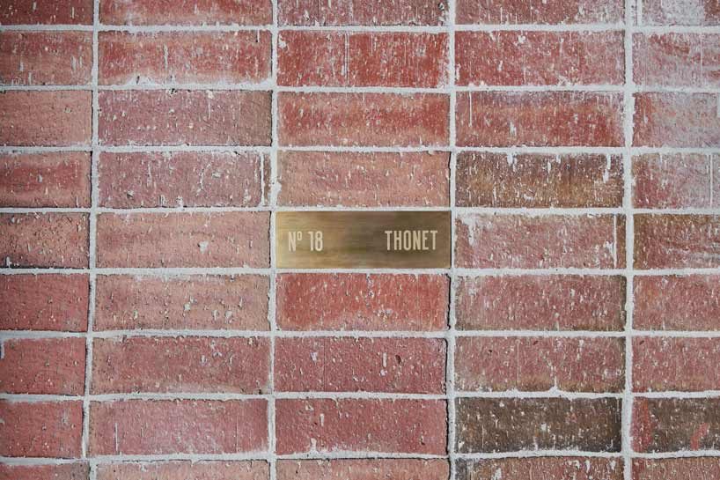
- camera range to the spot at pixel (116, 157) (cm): 69.4
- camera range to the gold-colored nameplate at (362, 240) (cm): 69.3
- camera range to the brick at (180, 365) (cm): 69.7
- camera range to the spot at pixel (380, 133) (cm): 69.7
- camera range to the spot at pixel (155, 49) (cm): 69.7
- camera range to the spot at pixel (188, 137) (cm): 69.7
